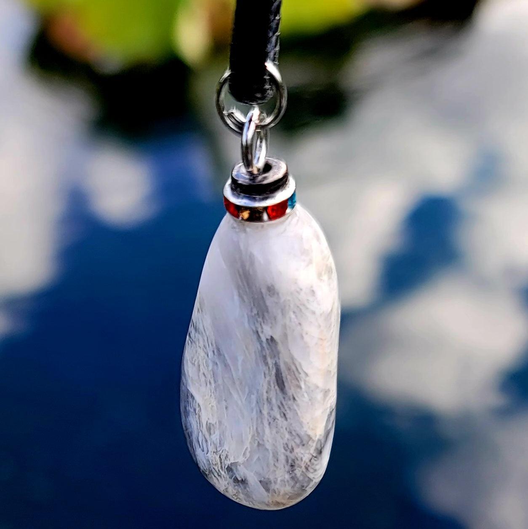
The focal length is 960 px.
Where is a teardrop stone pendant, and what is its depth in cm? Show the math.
Position in the image: (262, 349)
Opposite edges: (257, 508), (270, 159)
Size in pixels = sqrt((270 - 257)^2 + (508 - 159)^2) = 349 px
Real size ≈ 3.3 cm
Depth = focal length * real size / size in pixels = 960 * 3.3 / 349 = 9.1 cm
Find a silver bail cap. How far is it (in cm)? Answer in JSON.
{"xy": [260, 192], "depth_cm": 8.1}
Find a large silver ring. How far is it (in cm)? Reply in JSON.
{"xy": [238, 116], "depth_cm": 8.4}
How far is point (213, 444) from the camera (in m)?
0.095
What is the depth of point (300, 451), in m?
0.092
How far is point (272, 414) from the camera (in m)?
0.090
